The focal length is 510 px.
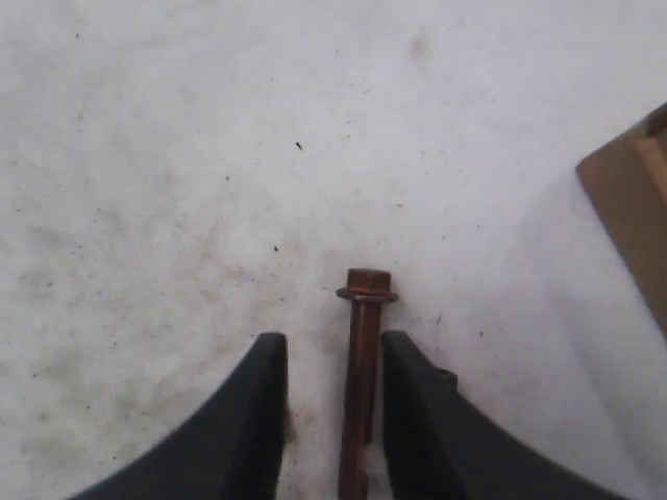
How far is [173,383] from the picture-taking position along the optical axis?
0.564 feet

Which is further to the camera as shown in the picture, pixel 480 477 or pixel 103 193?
pixel 103 193

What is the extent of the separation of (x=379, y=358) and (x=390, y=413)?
2.51 inches

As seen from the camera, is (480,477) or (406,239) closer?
(480,477)

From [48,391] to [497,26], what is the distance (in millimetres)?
198

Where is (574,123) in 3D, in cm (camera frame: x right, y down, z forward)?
(8.4, -3.6, 18.0)

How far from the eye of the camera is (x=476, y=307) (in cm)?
17.5

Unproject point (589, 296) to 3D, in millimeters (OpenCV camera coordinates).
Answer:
(87, 24, 175)

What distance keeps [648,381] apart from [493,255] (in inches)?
2.60

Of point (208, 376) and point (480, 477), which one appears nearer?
point (480, 477)

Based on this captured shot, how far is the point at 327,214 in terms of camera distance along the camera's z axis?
6.97 inches

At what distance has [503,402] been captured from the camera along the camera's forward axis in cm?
17.2

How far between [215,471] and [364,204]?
12.1 cm

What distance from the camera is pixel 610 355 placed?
0.174m

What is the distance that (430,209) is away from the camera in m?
0.177

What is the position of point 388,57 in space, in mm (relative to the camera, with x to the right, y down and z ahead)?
(19, -60, 182)

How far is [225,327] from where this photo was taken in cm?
17.4

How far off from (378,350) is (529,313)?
5.3 cm

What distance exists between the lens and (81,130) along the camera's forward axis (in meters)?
0.179

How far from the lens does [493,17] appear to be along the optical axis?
183 mm

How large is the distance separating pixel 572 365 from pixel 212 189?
0.136 meters
